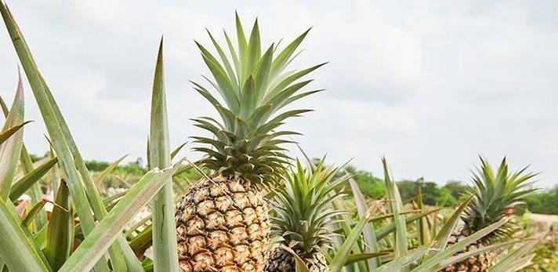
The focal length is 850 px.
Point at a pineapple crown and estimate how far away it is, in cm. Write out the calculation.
Pixel: (251, 105)
Edge pixels: (241, 175), (257, 20)
Span in pixels = √((257 − 241)² + (175 − 20)²) = 156 px
Physical span ≈ 19.5 cm
Distance from the camera = focal length × physical span ÷ span in pixels = 850 × 19.5 ÷ 156 = 106.2 cm
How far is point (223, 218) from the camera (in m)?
1.011
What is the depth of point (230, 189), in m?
1.034
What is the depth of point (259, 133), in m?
1.064
